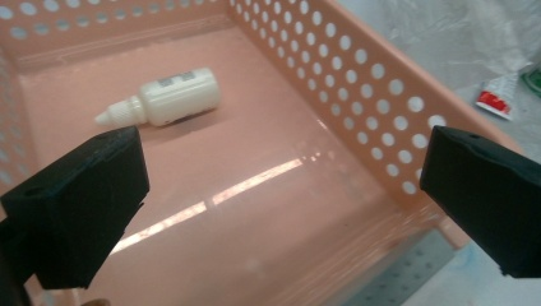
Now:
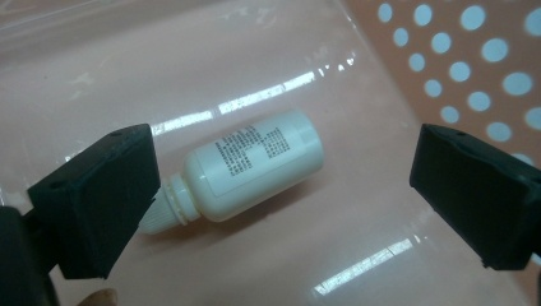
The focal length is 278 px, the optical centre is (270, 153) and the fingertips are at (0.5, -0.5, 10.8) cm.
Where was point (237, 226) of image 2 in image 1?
[172, 137]
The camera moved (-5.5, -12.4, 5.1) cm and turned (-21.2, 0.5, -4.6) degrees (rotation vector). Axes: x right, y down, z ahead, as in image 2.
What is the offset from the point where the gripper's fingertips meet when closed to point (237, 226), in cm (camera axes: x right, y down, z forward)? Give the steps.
Match in image 1: (172, 137)
Lens distortion: small
With the camera's turn undone = (172, 137) rotated by (21.2, -0.5, 4.6) degrees = (165, 17)
Parallax in y = 17 − 226 = -209 px
Pixels from centre = 17 − 153 = -136 px
Depth = (focal length × move down − pixels from centre × move ahead) / parallax = (278 × (-12.4) − (-136) × 5.1) / (-209) = (-3447.2 − (-693.6)) / (-209) = -2753.6 / (-209) = 13.2 cm
Right of the camera = (x − centre x) × depth / focal length = (237 − 270) × 13.2 / 278 = -1.6 cm
Down from the camera = (y − centre y) × depth / focal length = (226 − 153) × 13.2 / 278 = 3.5 cm
Offset = (right, down, depth) − fingertips = (-1.6, 3.5, 13.2) − (0.5, -0.5, 10.8) = (-2.1, 4.0, 2.4) cm
Would closing now pinch that exact spot? no
